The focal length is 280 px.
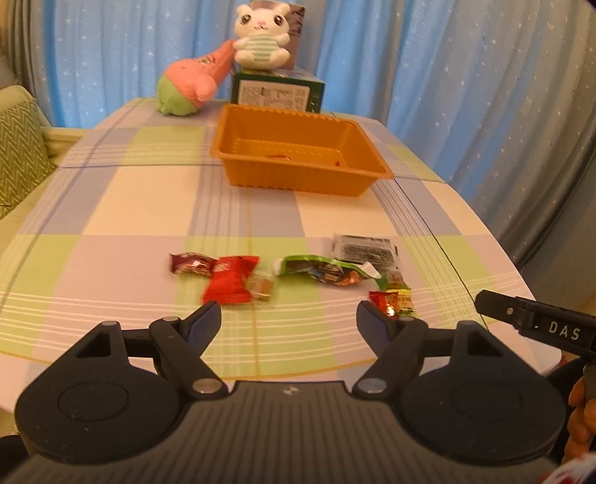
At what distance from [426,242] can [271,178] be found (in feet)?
0.837

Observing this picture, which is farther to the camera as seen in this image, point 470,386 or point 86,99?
point 86,99

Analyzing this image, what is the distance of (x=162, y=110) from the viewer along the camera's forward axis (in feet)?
1.874

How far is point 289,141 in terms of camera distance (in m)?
0.538

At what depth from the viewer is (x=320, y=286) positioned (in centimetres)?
30.5

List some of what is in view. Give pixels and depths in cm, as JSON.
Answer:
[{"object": "orange tray", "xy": [298, 182], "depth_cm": 41.3}]

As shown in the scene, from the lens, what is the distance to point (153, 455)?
35mm

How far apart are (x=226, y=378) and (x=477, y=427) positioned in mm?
211

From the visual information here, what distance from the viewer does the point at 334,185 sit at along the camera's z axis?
423 millimetres

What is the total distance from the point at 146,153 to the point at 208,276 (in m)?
0.307

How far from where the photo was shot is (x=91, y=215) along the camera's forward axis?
307 millimetres

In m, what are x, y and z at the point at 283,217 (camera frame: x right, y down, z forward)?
(-0.019, -0.034, 0.382)

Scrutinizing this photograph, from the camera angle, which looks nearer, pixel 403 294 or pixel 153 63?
pixel 403 294

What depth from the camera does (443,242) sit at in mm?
415

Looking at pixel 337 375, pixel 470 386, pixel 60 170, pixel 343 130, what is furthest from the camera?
pixel 343 130

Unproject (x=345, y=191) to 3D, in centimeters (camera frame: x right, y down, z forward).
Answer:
(7.5, -8.0, 43.9)

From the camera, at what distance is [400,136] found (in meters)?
0.965

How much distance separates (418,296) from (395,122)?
2.636 feet
